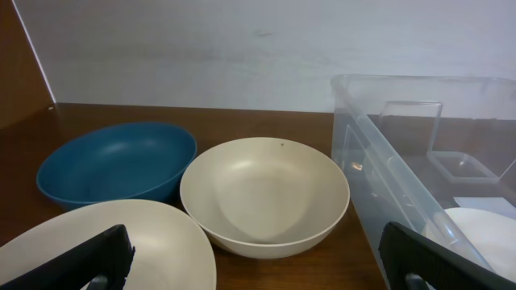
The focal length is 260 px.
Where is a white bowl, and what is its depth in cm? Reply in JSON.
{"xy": [266, 188], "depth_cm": 38.0}
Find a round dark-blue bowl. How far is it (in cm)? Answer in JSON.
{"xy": [126, 161], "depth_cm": 43.0}
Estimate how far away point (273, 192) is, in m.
0.373
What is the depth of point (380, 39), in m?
0.538
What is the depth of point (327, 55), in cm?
56.1
